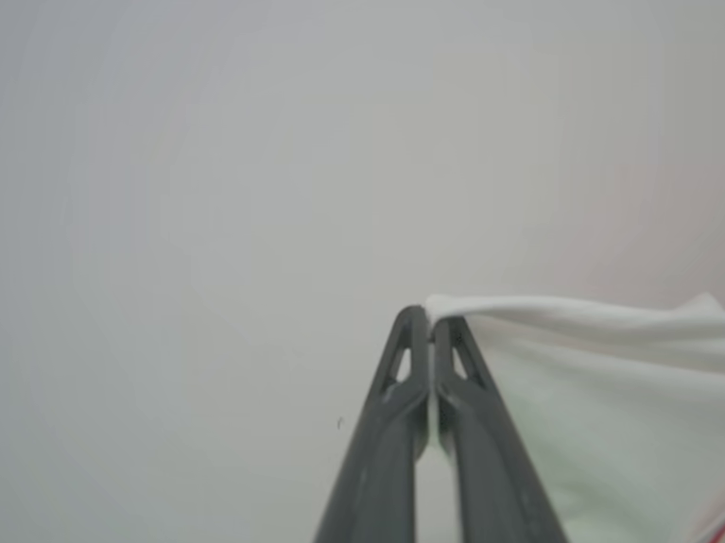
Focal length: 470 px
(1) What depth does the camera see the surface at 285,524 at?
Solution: Roughly 35.0 centimeters from the viewpoint.
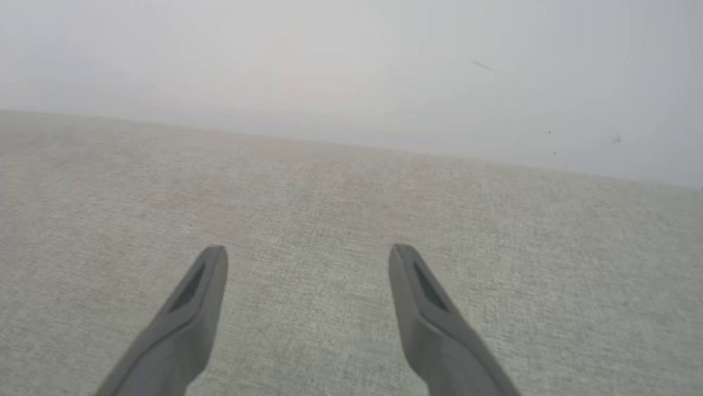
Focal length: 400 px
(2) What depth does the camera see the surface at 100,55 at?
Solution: Roughly 44.3 centimeters from the viewpoint.
